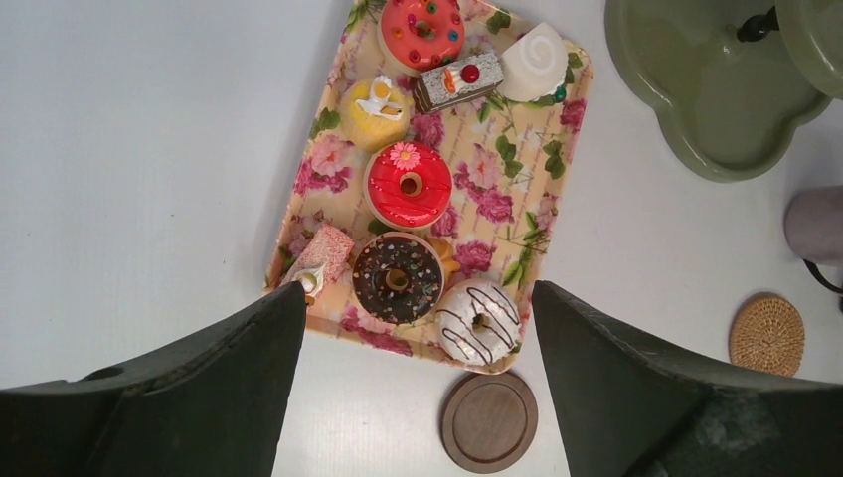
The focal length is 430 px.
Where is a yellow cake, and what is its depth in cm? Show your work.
Position in the image: (376, 106)
Endpoints: (347, 91), (404, 137)
Size in pixels = √((404 − 347)² + (137 − 91)²) = 73 px
True size ≈ 5.3 cm
Depth = focal length × true size ÷ size in pixels = 430 × 5.3 ÷ 73 = 31.2 cm
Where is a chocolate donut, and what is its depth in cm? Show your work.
Position in the image: (396, 273)
Endpoints: (366, 246), (430, 310)
Size in pixels = √((430 − 366)² + (310 − 246)²) = 91 px
True size ≈ 6.6 cm
Depth = focal length × true size ÷ size in pixels = 430 × 6.6 ÷ 91 = 31.2 cm
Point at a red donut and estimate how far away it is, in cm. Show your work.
Position in the image: (422, 30)
Endpoints: (379, 37), (463, 37)
Size in pixels = 463 − 379 = 84 px
True size ≈ 6.4 cm
Depth = focal length × true size ÷ size in pixels = 430 × 6.4 ÷ 84 = 32.8 cm
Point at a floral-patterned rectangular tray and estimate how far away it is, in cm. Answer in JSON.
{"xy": [504, 139], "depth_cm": 36.9}
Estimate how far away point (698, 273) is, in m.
0.428
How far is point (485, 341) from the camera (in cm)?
33.6
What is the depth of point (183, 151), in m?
0.308
